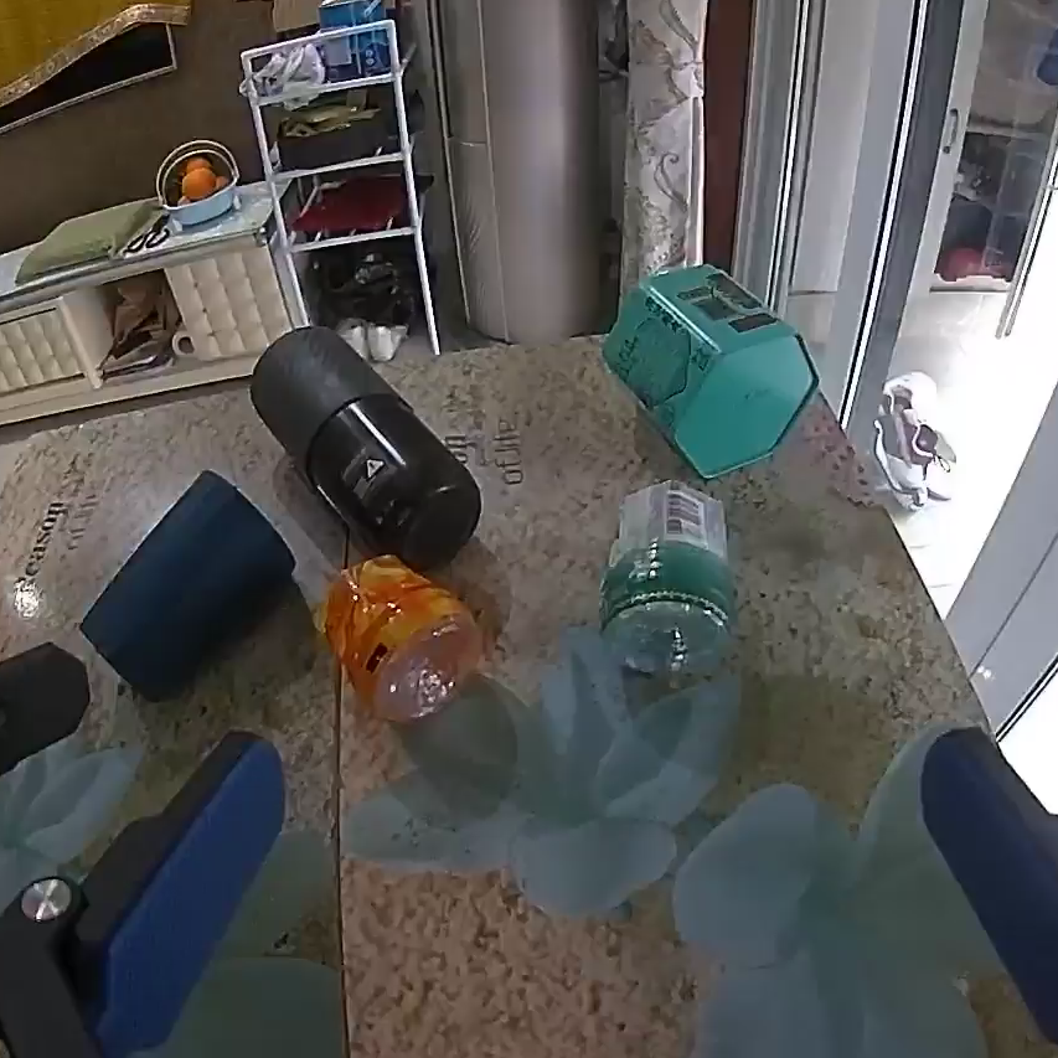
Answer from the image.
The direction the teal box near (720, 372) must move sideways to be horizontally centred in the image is left.
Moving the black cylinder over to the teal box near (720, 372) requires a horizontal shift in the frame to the right.
